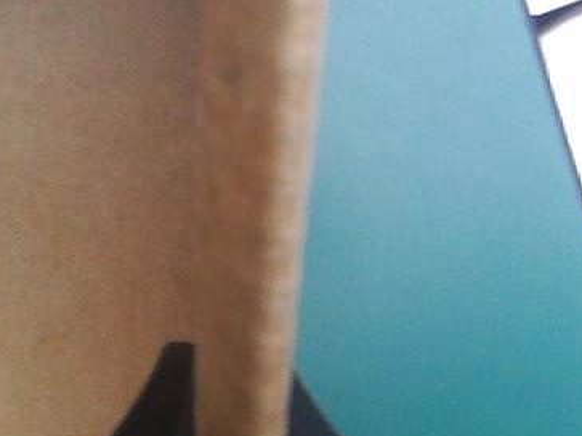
Between the spot at pixel column 72, row 367 and the spot at pixel column 568, row 292, which is nearer the lens?
The spot at pixel column 72, row 367
distance from the spot at pixel column 400, row 44 to the spot at pixel column 568, row 292 (millimetres)? Roughly is fine.
Approximately 92 millimeters
Estimate how far from the lens the spot at pixel column 507, row 282 is. Report lengths in millimetres. Roughly is fine.
Approximately 249 millimeters
Depth to the spot at pixel column 400, row 44, please. Report lengths in millimetres. Roughly is fine.
Approximately 233 millimeters
